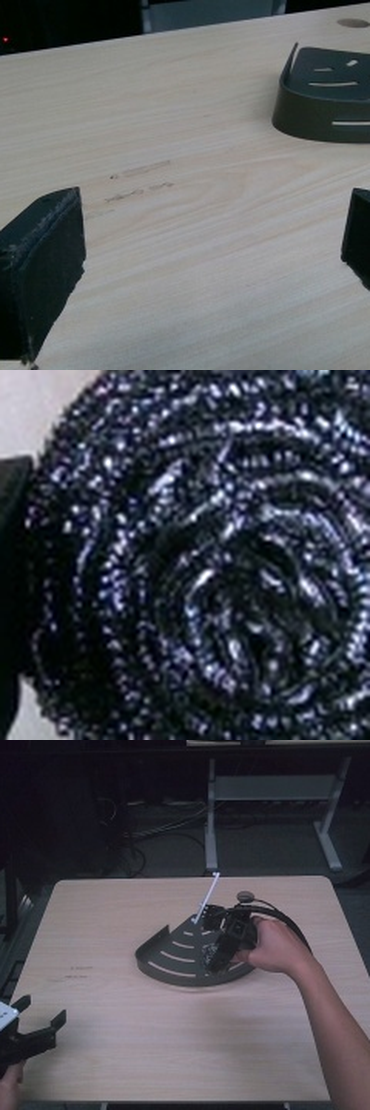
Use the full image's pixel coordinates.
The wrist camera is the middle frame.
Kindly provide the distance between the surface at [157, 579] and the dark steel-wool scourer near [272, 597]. Approximately 11 mm.
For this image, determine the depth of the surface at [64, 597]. Its depth is about 83 mm.
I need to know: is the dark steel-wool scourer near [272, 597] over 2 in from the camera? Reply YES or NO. YES
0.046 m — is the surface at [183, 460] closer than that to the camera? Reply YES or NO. NO
